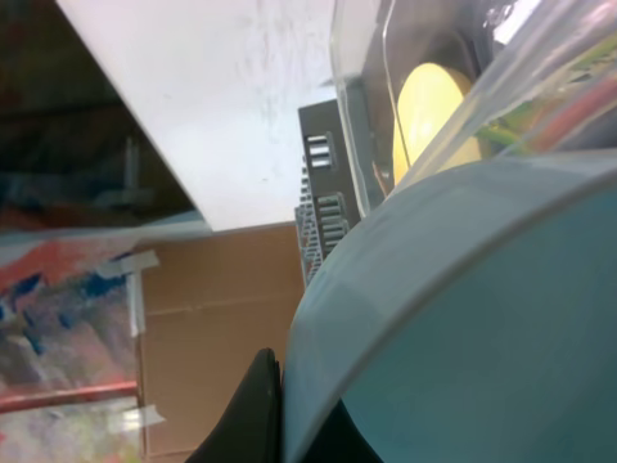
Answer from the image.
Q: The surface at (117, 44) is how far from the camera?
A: approximately 0.489 metres
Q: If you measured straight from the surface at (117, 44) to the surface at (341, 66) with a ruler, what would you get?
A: approximately 0.297 metres
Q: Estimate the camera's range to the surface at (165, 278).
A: approximately 1.212 metres
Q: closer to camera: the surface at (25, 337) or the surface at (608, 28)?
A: the surface at (608, 28)
